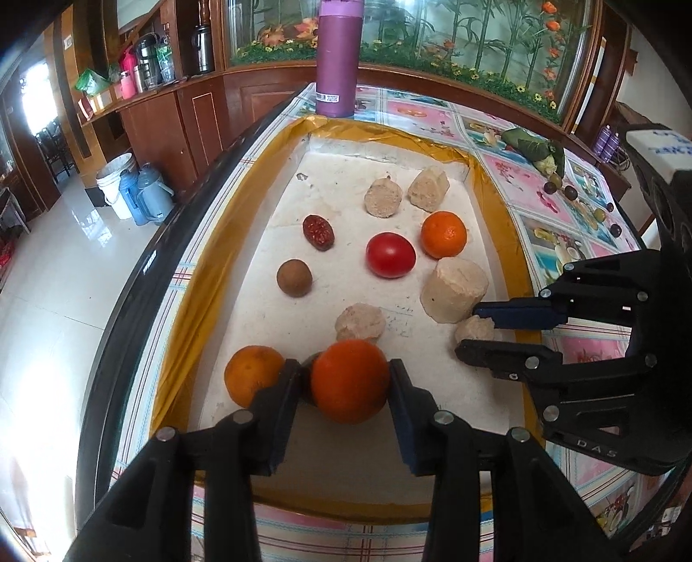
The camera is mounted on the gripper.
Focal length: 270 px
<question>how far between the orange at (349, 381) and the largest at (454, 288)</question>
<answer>8.4 centimeters</answer>
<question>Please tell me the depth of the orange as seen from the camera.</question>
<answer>9.8 centimeters</answer>
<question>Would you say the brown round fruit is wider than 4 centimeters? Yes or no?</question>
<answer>no</answer>
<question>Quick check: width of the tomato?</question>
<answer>3.3 centimeters</answer>
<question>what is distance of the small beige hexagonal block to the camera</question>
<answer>14.0 centimeters</answer>
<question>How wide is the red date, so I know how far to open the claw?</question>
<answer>1.9 centimeters</answer>
